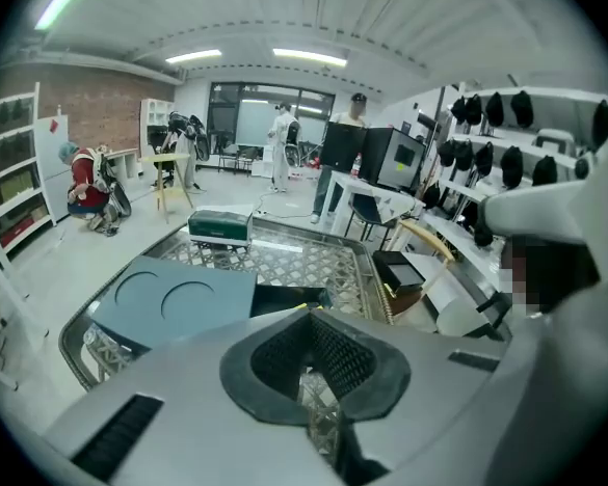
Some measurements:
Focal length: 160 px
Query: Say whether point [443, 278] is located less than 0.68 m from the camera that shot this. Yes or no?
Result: no
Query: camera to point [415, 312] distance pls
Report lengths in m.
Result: 1.120
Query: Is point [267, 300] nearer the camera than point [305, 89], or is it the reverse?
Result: point [267, 300]
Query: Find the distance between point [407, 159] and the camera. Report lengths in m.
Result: 1.041
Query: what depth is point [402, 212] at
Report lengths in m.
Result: 1.199
